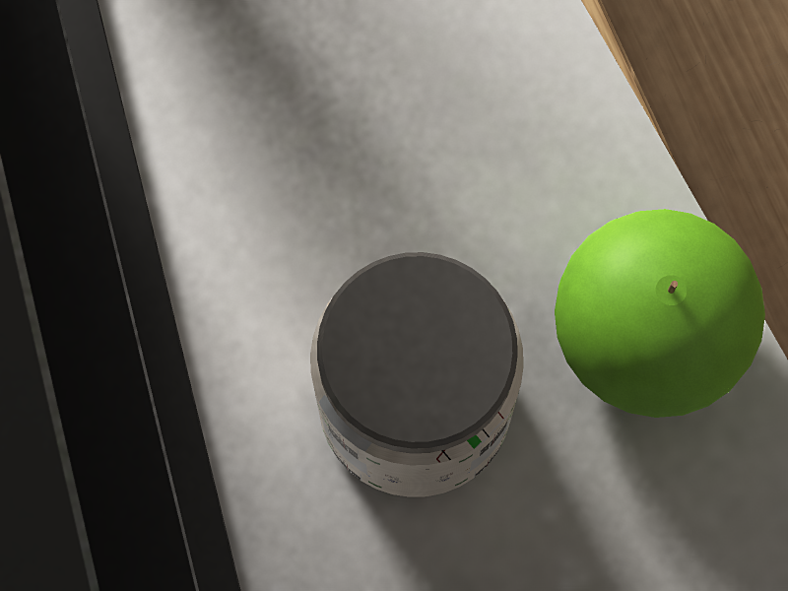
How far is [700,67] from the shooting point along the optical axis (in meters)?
1.636

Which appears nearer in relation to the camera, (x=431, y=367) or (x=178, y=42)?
(x=431, y=367)

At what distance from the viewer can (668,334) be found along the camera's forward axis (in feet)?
2.606

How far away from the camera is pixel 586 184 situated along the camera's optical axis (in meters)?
0.885

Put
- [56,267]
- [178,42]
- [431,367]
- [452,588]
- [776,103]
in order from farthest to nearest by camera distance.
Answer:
[776,103] → [178,42] → [452,588] → [431,367] → [56,267]

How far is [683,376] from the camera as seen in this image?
80.1cm

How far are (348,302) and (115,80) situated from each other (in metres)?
0.183

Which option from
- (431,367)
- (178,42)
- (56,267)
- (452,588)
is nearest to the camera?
(56,267)

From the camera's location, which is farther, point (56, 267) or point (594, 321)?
point (594, 321)

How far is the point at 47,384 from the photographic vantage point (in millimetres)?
358

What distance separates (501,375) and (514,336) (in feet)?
0.051

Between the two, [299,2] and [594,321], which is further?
[299,2]

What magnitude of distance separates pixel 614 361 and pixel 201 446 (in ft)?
0.559

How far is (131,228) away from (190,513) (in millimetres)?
121

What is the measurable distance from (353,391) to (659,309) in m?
0.125

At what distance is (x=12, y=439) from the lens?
1.149 feet

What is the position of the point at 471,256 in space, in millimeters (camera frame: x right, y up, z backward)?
(32, 16, -878)

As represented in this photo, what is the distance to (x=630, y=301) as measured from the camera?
0.797 metres

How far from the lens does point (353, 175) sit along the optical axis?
2.907ft

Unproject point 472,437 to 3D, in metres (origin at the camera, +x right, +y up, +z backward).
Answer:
(0.028, -0.052, -0.768)

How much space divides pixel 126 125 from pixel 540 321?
0.190 m

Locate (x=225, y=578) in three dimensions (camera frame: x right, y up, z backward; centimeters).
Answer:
(-6.7, -11.2, -83.4)

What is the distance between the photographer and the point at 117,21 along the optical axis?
903mm
